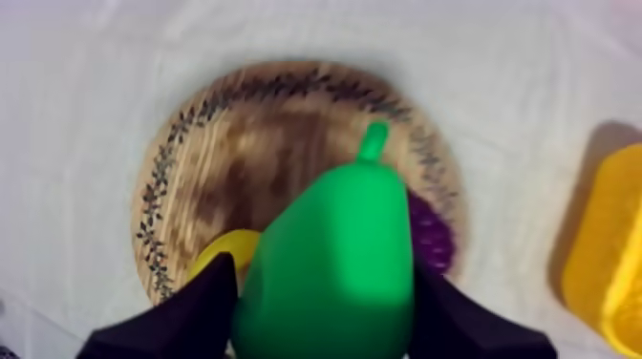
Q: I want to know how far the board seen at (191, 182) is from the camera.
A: Around 32.0 centimetres.
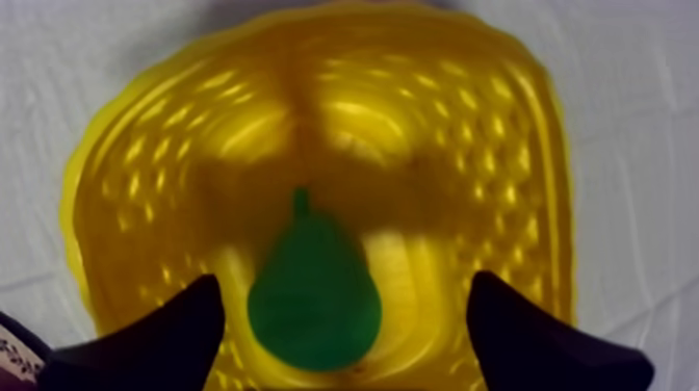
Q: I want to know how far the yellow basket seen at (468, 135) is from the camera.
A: Around 18.6 centimetres.
